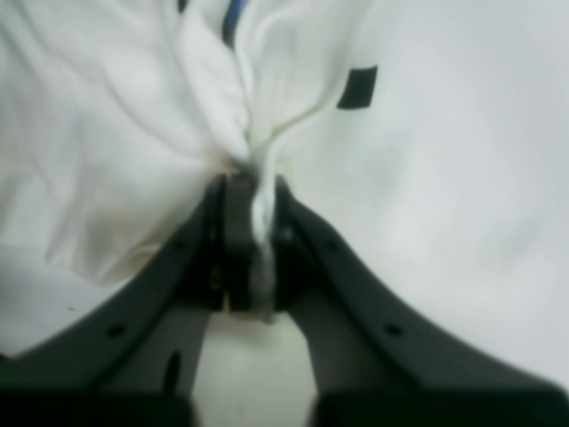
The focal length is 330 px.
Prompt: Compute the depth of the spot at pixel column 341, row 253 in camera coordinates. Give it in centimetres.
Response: 8.2 cm

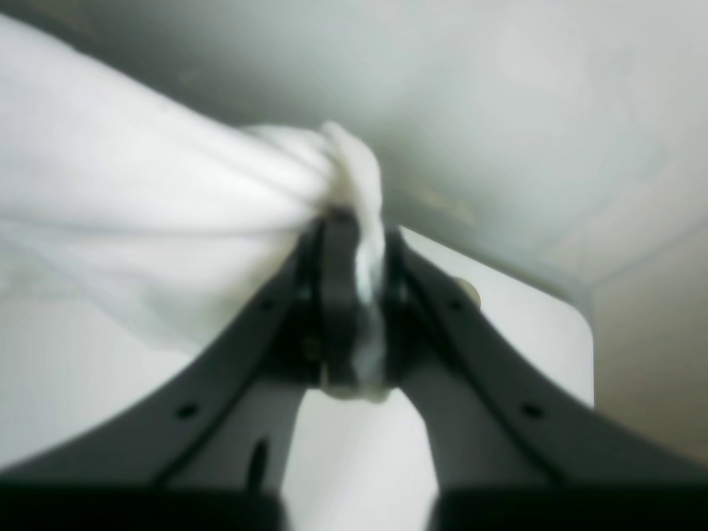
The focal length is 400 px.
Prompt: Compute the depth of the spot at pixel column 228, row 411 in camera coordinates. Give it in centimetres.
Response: 6.0 cm

